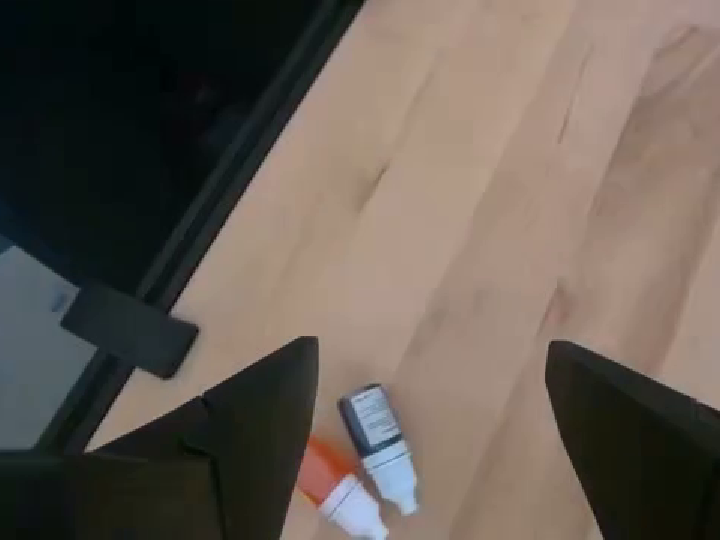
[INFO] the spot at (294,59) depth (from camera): 0.26 metres
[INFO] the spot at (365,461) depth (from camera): 0.18 metres
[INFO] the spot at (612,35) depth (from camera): 0.24 metres
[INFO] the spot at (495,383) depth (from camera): 0.20 metres
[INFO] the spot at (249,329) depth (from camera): 0.22 metres
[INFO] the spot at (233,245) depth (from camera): 0.23 metres
